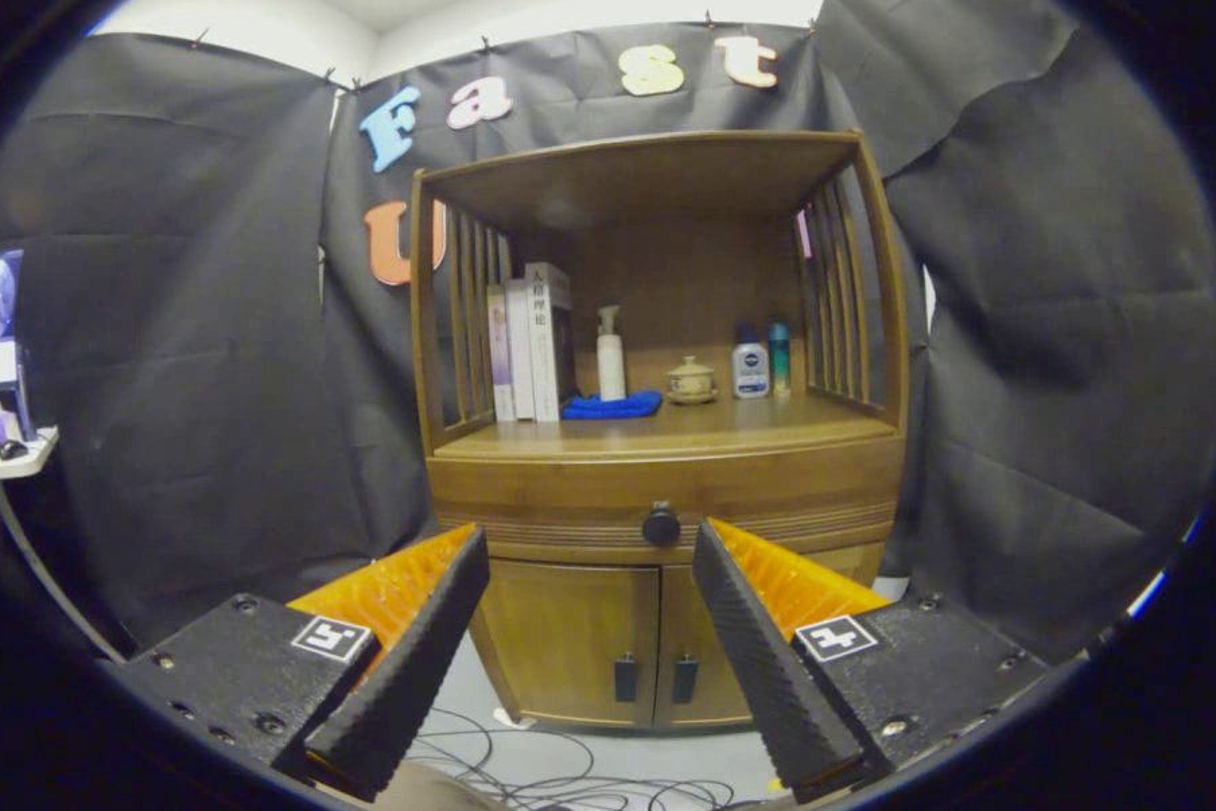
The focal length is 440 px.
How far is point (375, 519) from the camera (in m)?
1.275
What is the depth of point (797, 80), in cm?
100.2
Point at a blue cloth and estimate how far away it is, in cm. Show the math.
Pixel: (587, 407)
Endpoints: (561, 410), (659, 402)
Size in pixels = √((659 − 561)² + (410 − 402)²) = 98 px
Real size ≈ 18.3 cm
Distance from the camera = focal length × real size ÷ size in pixels = 440 × 18.3 ÷ 98 = 82.2 cm
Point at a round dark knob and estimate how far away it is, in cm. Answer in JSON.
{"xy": [659, 522], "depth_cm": 42.0}
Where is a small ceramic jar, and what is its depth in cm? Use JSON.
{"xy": [695, 376], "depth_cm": 86.1}
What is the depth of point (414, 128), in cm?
126.0
